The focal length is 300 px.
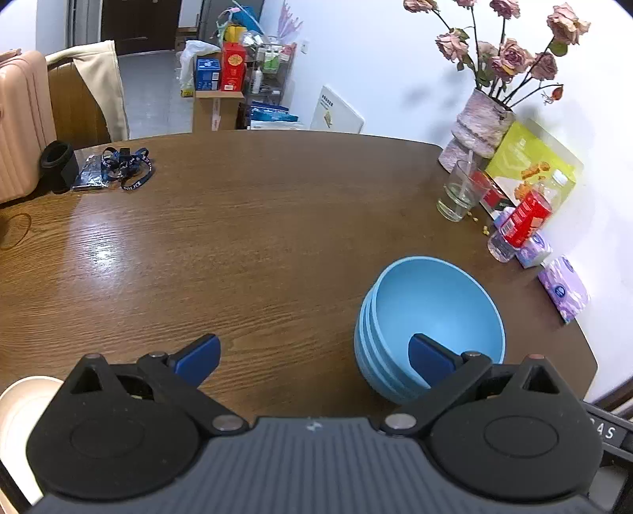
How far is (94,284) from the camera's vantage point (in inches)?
11.17

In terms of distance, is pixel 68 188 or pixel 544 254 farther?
pixel 544 254

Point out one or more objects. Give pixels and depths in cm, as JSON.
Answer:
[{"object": "dark blue fabric lanyard", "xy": [132, 169], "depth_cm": 40.2}]

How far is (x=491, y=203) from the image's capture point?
0.610m

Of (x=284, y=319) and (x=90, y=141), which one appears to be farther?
(x=90, y=141)

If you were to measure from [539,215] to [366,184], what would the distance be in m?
0.343

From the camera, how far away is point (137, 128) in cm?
178.0

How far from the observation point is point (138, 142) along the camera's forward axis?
0.464 metres

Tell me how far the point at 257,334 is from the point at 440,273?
21.2 centimetres

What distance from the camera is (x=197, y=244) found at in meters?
0.362

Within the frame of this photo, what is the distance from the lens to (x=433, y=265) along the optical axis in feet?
1.002

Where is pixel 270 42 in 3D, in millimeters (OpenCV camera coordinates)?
(-312, -1510, 1585)

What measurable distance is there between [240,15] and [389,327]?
2.592 m

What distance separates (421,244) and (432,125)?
599 millimetres

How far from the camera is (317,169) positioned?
0.539 metres

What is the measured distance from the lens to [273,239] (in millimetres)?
403

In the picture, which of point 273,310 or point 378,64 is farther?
point 378,64

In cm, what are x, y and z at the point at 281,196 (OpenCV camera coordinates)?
(-5.6, -10.8, 46.3)
